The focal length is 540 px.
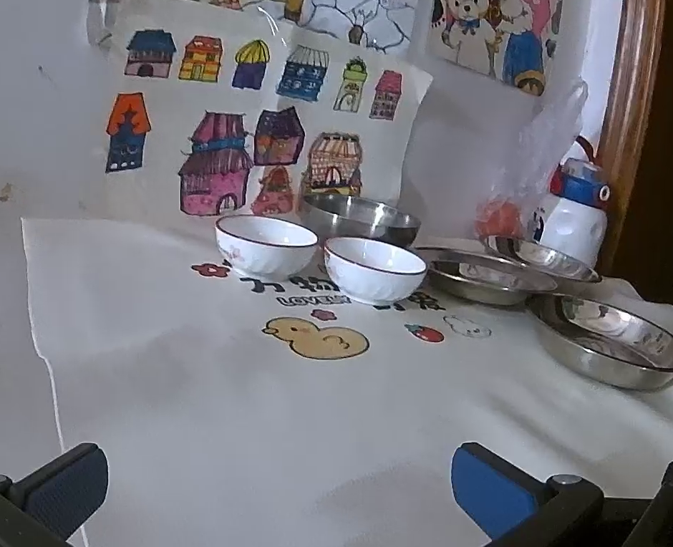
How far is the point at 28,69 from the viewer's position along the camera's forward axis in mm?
414

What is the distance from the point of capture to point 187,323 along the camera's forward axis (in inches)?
13.41

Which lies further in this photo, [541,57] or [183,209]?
[541,57]

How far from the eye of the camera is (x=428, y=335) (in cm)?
40.7

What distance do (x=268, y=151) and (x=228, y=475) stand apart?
0.42 m

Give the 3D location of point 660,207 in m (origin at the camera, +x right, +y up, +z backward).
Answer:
(0.566, 0.124, -0.803)

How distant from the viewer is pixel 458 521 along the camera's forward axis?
0.22m

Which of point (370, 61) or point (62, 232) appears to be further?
point (370, 61)

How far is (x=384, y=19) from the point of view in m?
0.59

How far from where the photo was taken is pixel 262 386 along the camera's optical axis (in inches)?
11.38

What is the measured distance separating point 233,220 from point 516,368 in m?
0.27

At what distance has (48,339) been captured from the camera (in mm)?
278

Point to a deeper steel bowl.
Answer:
(361, 222)

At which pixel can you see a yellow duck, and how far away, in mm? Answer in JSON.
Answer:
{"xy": [318, 336], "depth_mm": 366}

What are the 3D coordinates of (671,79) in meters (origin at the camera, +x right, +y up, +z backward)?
(0.556, 0.325, -0.710)

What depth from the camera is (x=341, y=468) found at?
0.784 feet

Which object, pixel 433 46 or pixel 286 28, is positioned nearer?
pixel 286 28

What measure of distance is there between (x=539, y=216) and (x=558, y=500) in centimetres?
72.0

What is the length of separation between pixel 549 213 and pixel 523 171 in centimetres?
8.4
